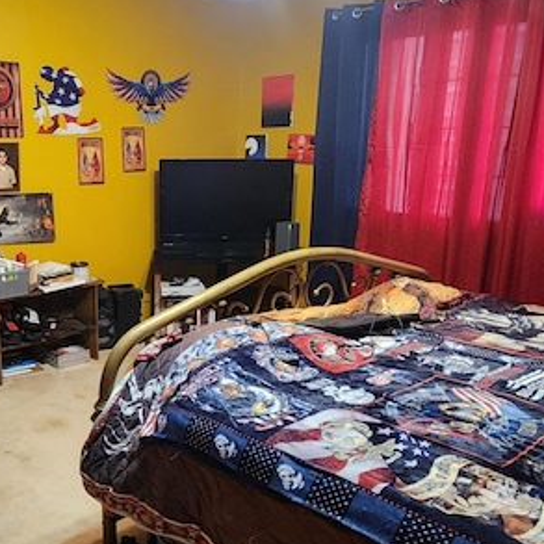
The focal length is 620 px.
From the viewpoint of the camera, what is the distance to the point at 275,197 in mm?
4090

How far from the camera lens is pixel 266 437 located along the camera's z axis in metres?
1.37

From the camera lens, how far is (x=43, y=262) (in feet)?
12.0

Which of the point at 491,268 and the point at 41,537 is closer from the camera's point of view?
the point at 41,537

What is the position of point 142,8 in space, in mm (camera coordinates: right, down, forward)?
(-842, -1649, 3980)

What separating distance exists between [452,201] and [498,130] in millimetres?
387

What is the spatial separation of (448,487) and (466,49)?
273 centimetres

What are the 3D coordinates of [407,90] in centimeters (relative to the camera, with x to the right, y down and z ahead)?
(68, -96, 361)

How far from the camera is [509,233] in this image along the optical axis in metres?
3.36

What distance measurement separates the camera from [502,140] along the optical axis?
335 centimetres

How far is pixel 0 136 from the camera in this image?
11.2ft

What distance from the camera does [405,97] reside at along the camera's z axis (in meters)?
3.63

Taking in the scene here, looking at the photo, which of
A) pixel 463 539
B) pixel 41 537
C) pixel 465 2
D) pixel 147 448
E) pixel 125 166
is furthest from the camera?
pixel 125 166

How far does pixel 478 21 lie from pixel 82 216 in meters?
2.38

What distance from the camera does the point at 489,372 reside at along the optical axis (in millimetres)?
1875

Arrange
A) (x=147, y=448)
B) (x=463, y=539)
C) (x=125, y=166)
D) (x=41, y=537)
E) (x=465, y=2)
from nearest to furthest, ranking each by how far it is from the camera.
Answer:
(x=463, y=539), (x=147, y=448), (x=41, y=537), (x=465, y=2), (x=125, y=166)

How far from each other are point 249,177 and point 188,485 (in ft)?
9.23

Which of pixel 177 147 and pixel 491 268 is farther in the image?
pixel 177 147

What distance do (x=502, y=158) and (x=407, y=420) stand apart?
221 cm

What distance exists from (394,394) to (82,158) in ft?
9.24

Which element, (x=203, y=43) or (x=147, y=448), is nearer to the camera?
(x=147, y=448)

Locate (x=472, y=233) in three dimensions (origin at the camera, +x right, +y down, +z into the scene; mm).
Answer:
(988, -184, 3472)

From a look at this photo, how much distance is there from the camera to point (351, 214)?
393 centimetres
